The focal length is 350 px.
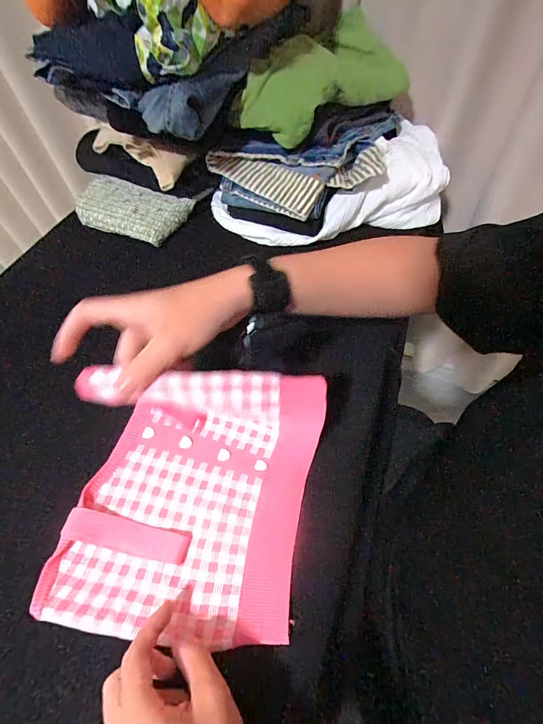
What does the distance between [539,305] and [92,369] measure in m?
0.41

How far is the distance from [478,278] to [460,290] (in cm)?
2.0

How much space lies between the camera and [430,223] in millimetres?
592

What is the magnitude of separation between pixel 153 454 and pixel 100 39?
0.52 meters

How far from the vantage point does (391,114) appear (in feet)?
1.97

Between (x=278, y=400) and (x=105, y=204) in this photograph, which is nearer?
(x=278, y=400)

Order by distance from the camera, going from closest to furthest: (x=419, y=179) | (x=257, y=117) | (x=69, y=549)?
(x=69, y=549) → (x=257, y=117) → (x=419, y=179)

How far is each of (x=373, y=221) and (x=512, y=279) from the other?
0.989 ft

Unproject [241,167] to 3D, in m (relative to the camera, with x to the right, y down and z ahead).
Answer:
(-0.045, -0.294, 0.522)

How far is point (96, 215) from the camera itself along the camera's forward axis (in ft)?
1.87

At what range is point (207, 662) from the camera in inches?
10.00

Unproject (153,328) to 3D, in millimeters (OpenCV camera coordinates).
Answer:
(-95, -27, 285)

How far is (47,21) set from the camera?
0.43m

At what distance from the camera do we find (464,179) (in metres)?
0.65

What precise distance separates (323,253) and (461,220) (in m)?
0.53

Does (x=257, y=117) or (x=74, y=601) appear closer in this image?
(x=74, y=601)

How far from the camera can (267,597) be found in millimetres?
307

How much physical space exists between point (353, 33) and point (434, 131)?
0.770ft

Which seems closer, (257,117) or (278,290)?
(278,290)

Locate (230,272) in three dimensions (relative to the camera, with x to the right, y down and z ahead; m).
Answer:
(-0.035, -0.078, 0.302)

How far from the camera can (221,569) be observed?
320 mm

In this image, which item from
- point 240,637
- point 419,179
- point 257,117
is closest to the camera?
point 240,637

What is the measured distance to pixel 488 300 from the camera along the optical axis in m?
0.34
